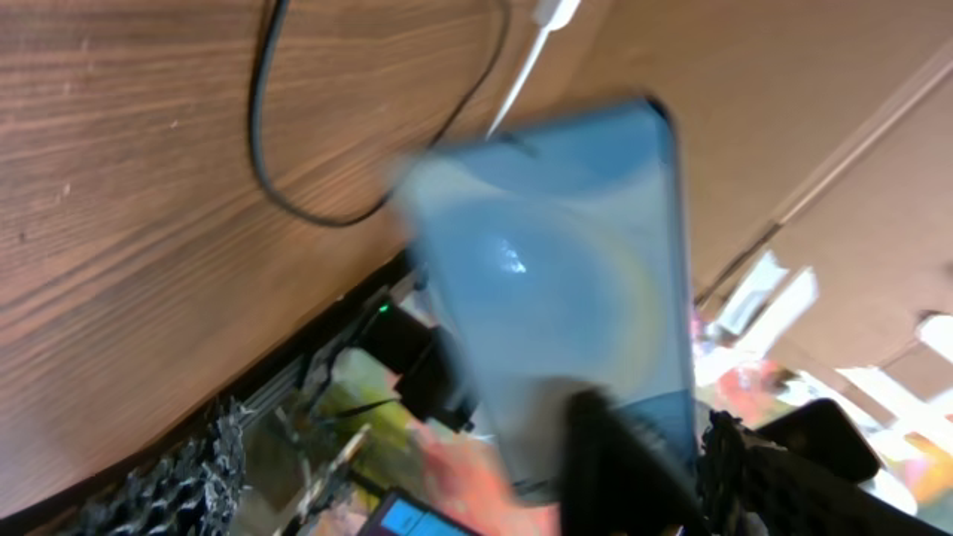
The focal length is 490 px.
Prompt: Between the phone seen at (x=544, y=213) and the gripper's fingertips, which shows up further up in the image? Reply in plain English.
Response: In the image, the phone seen at (x=544, y=213) appears further up.

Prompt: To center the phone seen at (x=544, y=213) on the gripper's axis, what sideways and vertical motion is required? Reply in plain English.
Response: That's 19 millimetres to the right and 28 millimetres up.

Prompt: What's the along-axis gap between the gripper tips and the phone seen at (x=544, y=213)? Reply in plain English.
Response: Roughly 54 millimetres.

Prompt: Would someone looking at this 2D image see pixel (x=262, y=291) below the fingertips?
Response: No.

